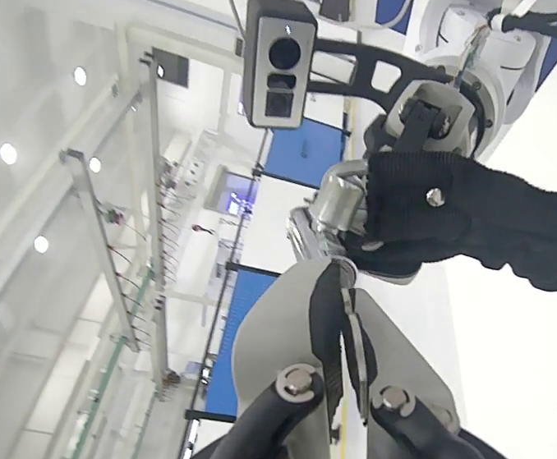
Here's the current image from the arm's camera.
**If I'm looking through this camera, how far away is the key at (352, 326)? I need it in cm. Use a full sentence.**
From where the picture was taken, the key at (352, 326) is about 11.1 cm away.

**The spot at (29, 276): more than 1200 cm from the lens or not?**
no

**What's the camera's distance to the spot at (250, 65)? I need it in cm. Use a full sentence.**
From where the picture was taken, the spot at (250, 65) is about 23.9 cm away.

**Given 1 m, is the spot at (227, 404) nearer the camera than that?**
no

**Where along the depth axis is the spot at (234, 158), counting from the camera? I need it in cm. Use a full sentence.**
From where the picture was taken, the spot at (234, 158) is about 687.0 cm away.

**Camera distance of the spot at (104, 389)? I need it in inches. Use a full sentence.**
Along the camera's viewing axis, the spot at (104, 389) is 231.4 in out.

